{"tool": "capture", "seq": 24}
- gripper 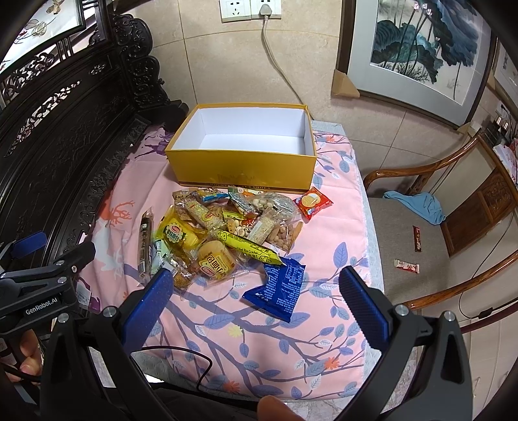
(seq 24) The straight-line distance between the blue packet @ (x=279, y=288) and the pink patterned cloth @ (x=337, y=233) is 0.181 m.
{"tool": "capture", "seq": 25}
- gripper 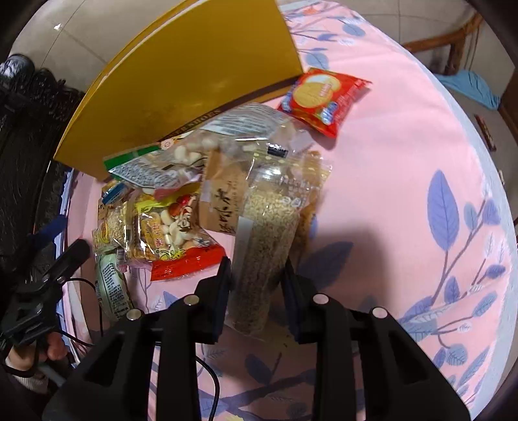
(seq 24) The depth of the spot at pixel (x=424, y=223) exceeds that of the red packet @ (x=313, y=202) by 0.235 m.
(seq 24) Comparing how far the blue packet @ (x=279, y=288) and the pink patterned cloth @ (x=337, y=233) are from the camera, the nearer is the blue packet.
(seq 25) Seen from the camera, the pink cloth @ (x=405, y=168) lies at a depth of 0.115 m.
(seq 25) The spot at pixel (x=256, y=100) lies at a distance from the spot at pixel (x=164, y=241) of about 0.157 m.
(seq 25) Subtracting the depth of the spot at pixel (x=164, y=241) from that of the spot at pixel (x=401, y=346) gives -0.107 m.
